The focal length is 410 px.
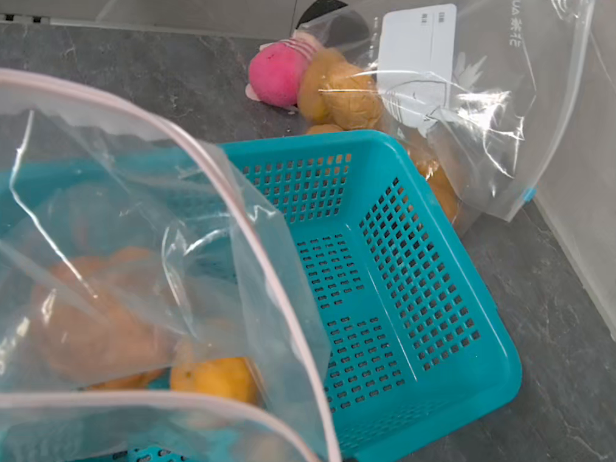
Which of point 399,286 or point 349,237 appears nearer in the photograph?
point 399,286

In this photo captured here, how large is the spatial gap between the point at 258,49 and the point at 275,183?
0.985ft

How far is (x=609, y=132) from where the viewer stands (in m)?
0.489

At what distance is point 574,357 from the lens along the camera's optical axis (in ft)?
1.455

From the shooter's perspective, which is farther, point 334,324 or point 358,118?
point 358,118

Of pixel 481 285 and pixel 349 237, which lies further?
pixel 349 237

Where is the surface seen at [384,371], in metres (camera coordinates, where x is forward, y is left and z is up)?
(0.385, -0.074, -0.127)

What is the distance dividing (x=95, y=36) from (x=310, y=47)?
0.910ft

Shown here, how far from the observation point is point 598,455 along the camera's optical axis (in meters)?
0.389

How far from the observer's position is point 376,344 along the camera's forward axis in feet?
1.306

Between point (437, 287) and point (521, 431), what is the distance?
0.549 feet

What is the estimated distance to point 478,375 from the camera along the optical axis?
0.323m

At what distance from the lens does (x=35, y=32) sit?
21.06 inches

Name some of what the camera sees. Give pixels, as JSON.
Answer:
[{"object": "clear crinkled plastic zipper bag", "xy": [31, 256]}]

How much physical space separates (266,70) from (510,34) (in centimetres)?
27.8

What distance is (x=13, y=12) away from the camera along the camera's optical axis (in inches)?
23.98

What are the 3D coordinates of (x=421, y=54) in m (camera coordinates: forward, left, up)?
(0.394, -0.111, 0.160)

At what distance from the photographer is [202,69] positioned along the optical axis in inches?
22.25
